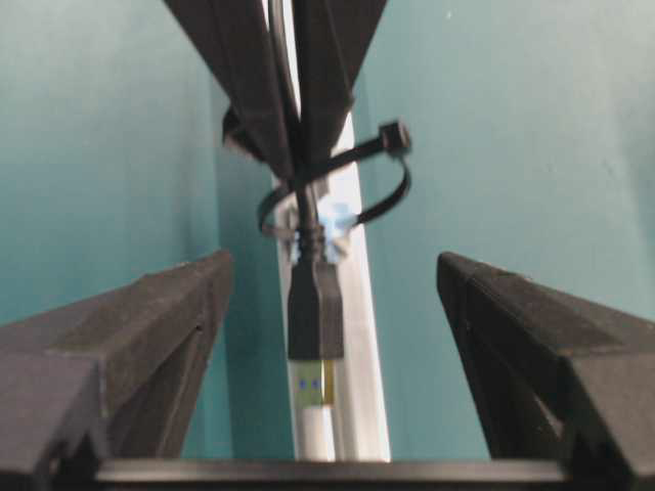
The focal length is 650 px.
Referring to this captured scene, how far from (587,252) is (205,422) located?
0.155m

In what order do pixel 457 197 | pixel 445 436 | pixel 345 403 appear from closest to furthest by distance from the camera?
1. pixel 345 403
2. pixel 445 436
3. pixel 457 197

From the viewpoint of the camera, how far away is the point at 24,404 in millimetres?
71

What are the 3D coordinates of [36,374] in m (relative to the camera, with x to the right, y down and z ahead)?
(-0.033, 0.016, 0.076)

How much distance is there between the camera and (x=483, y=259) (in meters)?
0.244

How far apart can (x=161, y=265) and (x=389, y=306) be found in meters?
0.086

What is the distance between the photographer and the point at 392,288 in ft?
0.789

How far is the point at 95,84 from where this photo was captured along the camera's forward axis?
0.850 ft

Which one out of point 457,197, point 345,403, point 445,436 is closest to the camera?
point 345,403

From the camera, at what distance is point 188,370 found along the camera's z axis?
129 mm

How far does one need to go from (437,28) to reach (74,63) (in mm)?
148

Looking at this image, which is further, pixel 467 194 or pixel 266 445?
pixel 467 194

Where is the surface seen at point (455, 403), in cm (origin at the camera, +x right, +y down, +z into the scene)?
(5.0, 5.8, 23.1)

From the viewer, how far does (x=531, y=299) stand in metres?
0.107

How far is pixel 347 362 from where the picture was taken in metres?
0.208

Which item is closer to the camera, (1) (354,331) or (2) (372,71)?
(1) (354,331)

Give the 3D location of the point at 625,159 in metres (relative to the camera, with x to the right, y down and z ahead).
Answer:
(0.122, -0.032, 0.255)

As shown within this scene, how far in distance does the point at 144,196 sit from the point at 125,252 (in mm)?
22

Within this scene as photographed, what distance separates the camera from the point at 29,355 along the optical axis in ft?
0.264

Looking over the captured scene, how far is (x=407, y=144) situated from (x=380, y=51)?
0.425ft

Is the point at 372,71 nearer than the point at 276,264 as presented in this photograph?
No

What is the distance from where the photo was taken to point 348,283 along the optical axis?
21.0 cm
